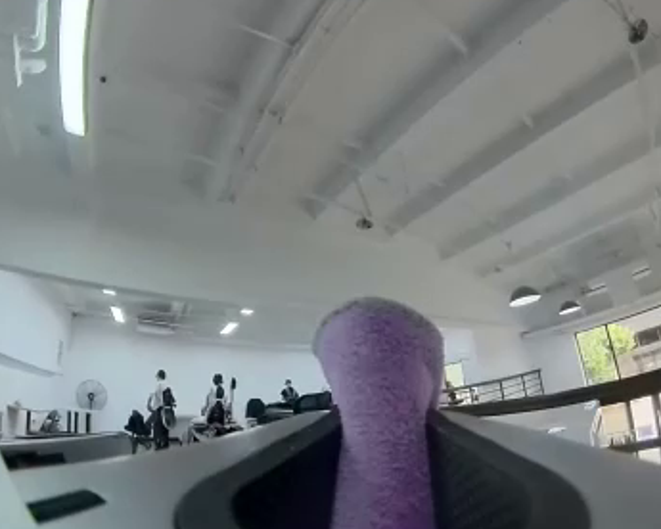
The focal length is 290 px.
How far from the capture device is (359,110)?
9.116ft

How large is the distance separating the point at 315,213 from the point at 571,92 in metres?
3.701

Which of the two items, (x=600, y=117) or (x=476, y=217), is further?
(x=476, y=217)

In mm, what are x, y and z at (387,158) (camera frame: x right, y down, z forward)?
(692, -1336, 3430)

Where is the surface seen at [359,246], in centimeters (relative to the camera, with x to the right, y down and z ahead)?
(46.1, -29.8, 465.7)

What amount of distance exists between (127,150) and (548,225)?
6.588 m

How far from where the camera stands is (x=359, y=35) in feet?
6.737

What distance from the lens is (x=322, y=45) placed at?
196.9 cm

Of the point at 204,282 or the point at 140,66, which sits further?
the point at 204,282

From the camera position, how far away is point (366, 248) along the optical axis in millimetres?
4711

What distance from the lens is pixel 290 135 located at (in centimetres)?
305.8

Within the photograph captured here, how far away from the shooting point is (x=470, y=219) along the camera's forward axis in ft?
15.200

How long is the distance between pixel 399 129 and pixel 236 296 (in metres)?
2.721

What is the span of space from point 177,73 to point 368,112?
6.161 ft

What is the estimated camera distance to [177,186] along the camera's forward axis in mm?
3566

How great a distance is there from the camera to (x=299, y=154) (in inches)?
131.20

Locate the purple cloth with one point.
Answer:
(374, 499)

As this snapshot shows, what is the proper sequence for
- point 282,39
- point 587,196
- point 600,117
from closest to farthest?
point 282,39 < point 600,117 < point 587,196
